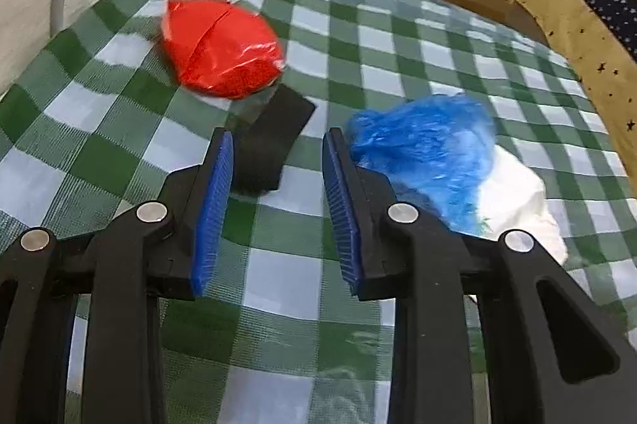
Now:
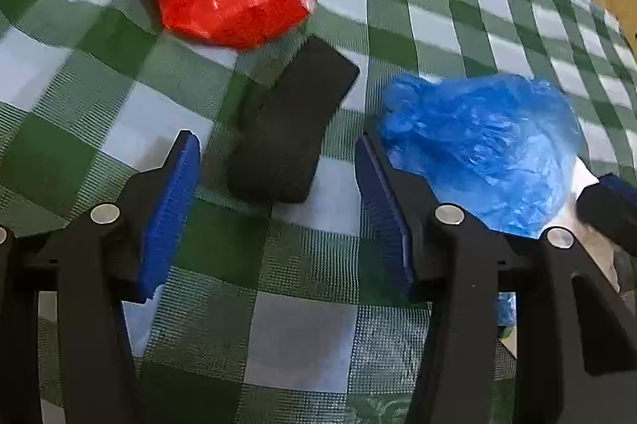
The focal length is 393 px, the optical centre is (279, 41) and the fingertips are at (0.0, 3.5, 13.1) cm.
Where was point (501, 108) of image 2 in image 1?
[434, 118]
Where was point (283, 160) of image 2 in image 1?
[262, 159]
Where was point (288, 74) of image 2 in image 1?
[265, 111]
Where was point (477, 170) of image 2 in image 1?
[421, 159]
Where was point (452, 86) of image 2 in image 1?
[395, 111]
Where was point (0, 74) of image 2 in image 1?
[66, 110]
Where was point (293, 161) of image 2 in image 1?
[268, 164]
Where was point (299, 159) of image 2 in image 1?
[272, 159]
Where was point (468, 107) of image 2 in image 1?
[409, 121]
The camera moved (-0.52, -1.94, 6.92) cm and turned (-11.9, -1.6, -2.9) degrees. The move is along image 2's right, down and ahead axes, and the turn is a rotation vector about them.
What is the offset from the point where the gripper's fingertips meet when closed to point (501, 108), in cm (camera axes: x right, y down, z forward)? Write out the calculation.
Same point in image 1: (434, 118)
Lens distortion: too large to triangulate
Estimated depth: about 12.9 cm
Right of the camera: about 8.3 cm
Down from the camera: about 2.5 cm
From the fingertips = (right, down, depth) - fingertips = (8.3, 2.5, 12.9) - (0.0, 3.5, 13.1) = (8.3, -1.0, -0.2) cm
Would closing now pinch that exact spot? no
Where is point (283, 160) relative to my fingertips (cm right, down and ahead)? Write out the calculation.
Same point in image 1: (262, 159)
Lens distortion: small
Corrected for the turn = (262, 159) rotated by (11.9, 1.6, 2.9) degrees = (270, 73)
Shift in y = 73 - 160 = -87 px
Pixels from centre = 73 - 41 = 32 px
Depth = (focal length * move down - pixels from centre * move ahead) / shift = (393 * (-1.94) - 32 * 6.92) / (-87) = (-762.42 - 221.44) / (-87) = -983.86 / (-87) = 11.3 cm
Right of the camera = (x - centre x) * depth / focal length = (283 - 279) * 11.3 / 393 = 0.1 cm
Down from the camera = (y - centre y) * depth / focal length = (160 - 41) * 11.3 / 393 = 3.4 cm
From the fingertips = (right, down, depth) - fingertips = (0.1, 3.4, 11.3) - (0.0, 3.5, 13.1) = (0.1, -0.1, -1.8) cm
Would closing now pinch that exact spot? yes
